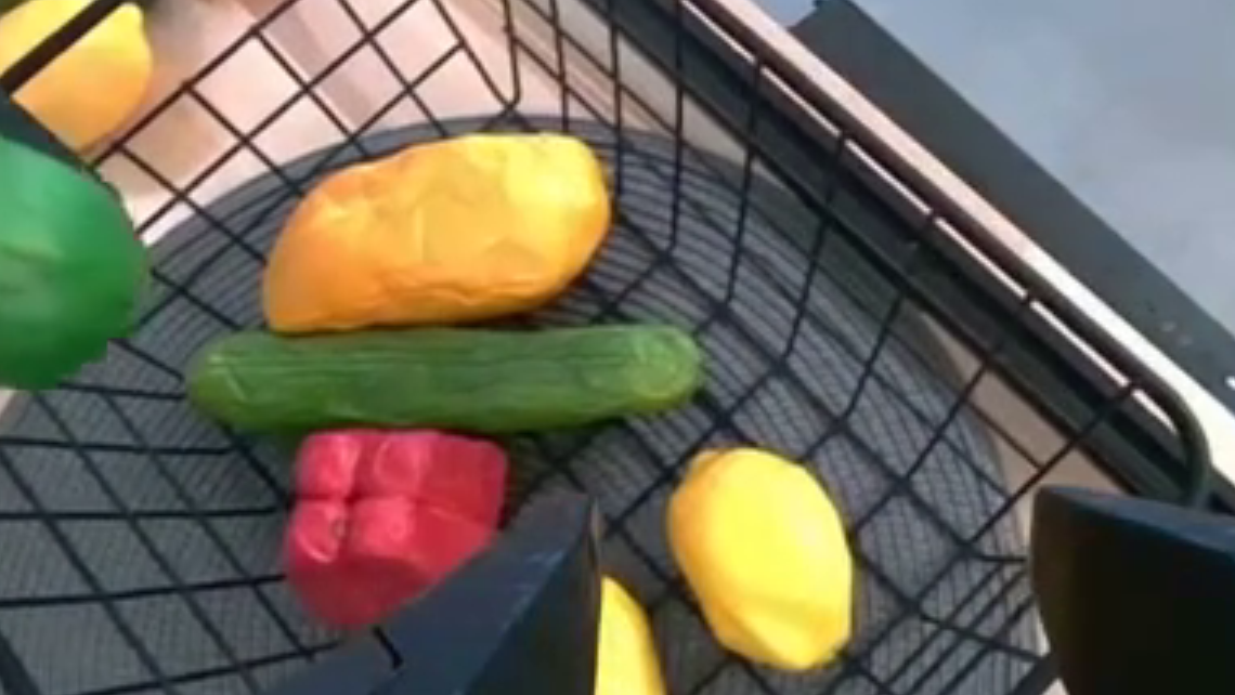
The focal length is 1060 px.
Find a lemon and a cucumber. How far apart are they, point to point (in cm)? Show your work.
Lemon: pixel (758, 543), depth ≈ 29.8 cm
Cucumber: pixel (456, 381), depth ≈ 33.0 cm
Offset in the image plane ≈ 10.4 cm
Depth offset = 33.0 - 29.8 = 3.2 cm
Distance = sqrt(offset in the image plane^2 + depth offset^2) = sqrt(10.4^2 + 3.2^2) = 10.9 cm
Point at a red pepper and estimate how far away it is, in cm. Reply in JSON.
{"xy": [398, 492], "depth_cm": 29.2}
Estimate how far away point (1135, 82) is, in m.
1.320
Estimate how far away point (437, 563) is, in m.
0.296
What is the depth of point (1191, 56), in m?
1.323
